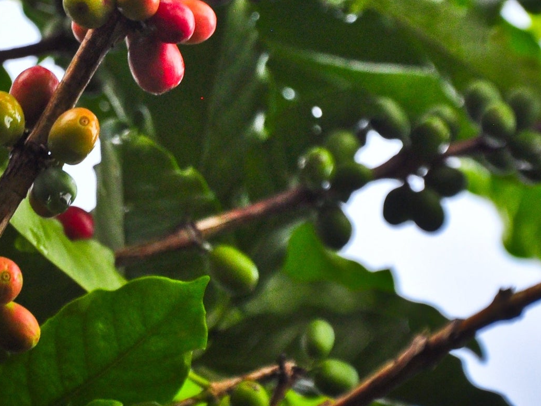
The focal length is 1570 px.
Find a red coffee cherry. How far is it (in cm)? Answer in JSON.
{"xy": [33, 91], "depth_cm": 40.0}
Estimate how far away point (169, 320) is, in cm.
40.2
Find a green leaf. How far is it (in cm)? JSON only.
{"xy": [89, 363], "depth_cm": 40.7}
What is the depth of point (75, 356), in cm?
40.7
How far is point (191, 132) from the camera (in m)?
0.53
